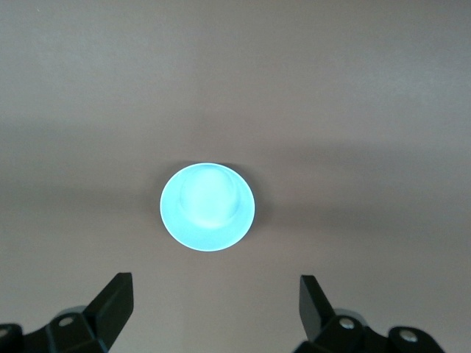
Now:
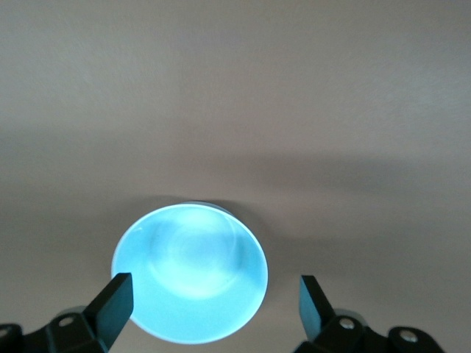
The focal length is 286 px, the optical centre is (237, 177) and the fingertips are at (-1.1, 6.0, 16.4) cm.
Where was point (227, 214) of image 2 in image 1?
[231, 172]
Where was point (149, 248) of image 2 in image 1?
[179, 195]
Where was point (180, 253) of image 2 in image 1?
[199, 198]
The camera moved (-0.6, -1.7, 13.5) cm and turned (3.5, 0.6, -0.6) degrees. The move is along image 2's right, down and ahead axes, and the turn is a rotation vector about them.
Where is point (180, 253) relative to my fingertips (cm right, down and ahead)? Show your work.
In image 1: (199, 198)
Lens distortion: small
Without the rotation = (199, 198) rotated by (-3.5, -0.6, 0.6) degrees = (195, 215)
Disparity in y = 215 - 253 = -38 px
Pixels from centre = 215 - 177 = 38 px
Depth = (focal length * move down - pixels from centre * move ahead) / disparity = (286 * (-1.7) - 38 * 13.5) / (-38) = (-486.2 - 513) / (-38) = -999.2 / (-38) = 26.3 cm
Right of the camera = (x - centre x) * depth / focal length = (180 - 237) * 26.3 / 286 = -5.2 cm
Down from the camera = (y - centre y) * depth / focal length = (253 - 177) * 26.3 / 286 = 7.0 cm
From the fingertips = (right, down, depth) - fingertips = (-5.2, 7.0, 26.3) - (-1.1, 6.0, 16.4) = (-4.1, 1.0, 9.9) cm
If I closed now, would that point be between the fingertips? no
